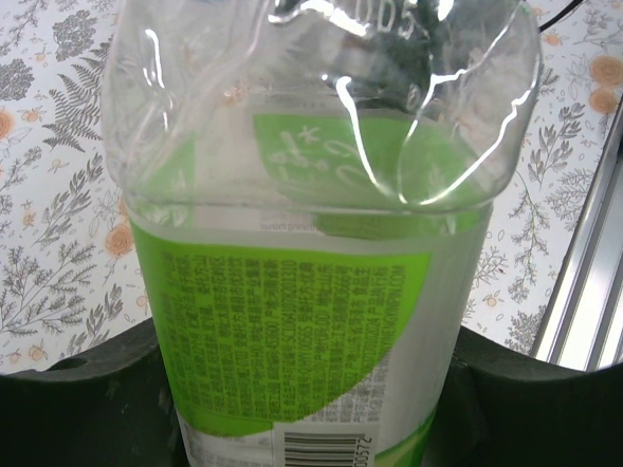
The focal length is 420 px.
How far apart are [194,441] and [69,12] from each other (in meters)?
0.571

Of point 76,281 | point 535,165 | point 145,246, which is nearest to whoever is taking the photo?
point 145,246

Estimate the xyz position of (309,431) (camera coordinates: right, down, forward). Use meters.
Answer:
(0.000, 0.035, 0.072)

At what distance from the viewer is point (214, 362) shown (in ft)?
0.220

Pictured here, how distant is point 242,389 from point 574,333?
0.381 meters

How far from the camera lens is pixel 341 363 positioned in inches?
2.60

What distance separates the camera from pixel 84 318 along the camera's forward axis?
36.4cm

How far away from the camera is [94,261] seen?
38.1 centimetres

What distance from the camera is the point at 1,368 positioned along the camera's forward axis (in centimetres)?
35.0

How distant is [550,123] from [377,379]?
45.1cm

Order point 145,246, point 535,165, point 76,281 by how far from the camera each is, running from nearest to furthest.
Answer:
point 145,246
point 76,281
point 535,165

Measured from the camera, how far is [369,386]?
0.224ft

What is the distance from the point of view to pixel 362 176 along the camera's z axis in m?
0.058

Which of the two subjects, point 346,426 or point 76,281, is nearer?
point 346,426

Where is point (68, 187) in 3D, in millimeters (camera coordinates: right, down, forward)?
(-244, -46, 406)

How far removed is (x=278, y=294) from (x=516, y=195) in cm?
39.9

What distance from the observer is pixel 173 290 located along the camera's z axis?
6.2 centimetres

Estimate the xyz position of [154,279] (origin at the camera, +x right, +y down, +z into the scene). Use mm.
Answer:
(-24, 7, 63)

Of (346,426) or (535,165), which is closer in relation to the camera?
(346,426)

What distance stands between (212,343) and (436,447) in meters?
0.051

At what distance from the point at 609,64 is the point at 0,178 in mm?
652

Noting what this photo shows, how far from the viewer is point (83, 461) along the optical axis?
0.187 ft

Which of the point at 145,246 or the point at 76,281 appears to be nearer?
the point at 145,246
